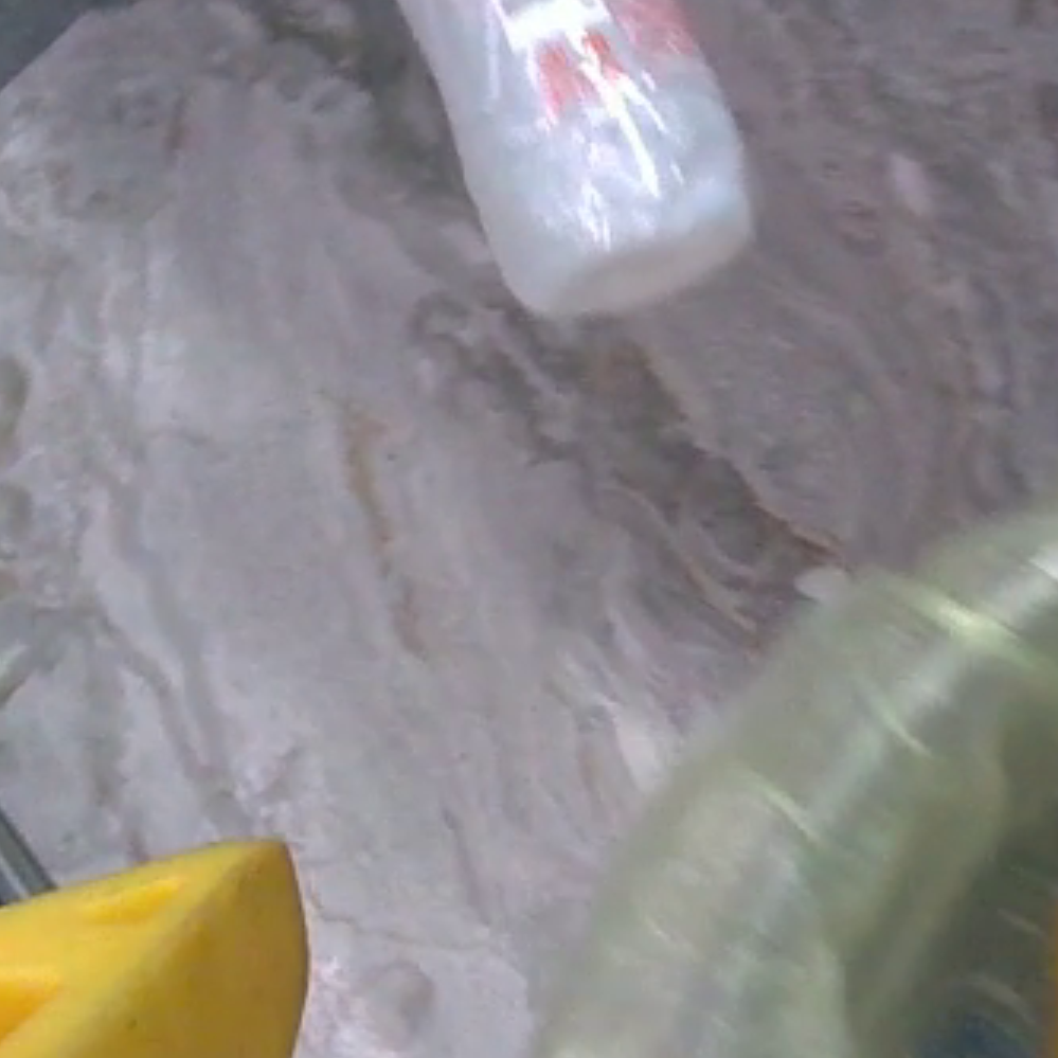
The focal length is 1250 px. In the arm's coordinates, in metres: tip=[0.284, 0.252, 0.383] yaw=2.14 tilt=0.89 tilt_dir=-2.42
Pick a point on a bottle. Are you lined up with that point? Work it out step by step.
Bottle: at (548, 7)
Where the gripper would land if it went straight down: (834, 937)
Offset right in the picture ≈ -0.043 m
Offset up in the picture ≈ 0.168 m
Picture right, in the arm's axes = (cos(yaw), sin(yaw)) = (cos(2.14), sin(2.14)) = (-0.539, 0.842)
Picture up, in the arm's axes = (-sin(yaw), cos(yaw)) = (-0.842, -0.539)
Move = offset right × picture right + offset up × picture up = -0.043 × (-0.539, 0.842) + 0.168 × (-0.842, -0.539) = (-0.118, -0.127) m
Target = tip + move = (0.284, 0.252) + (-0.118, -0.127) = (0.166, 0.125) m
Length of the move = √((-0.118)² + (-0.127)²) = 0.173 m
Lined up (within 0.02 m)? 0.173 ≥ 0.02, so no
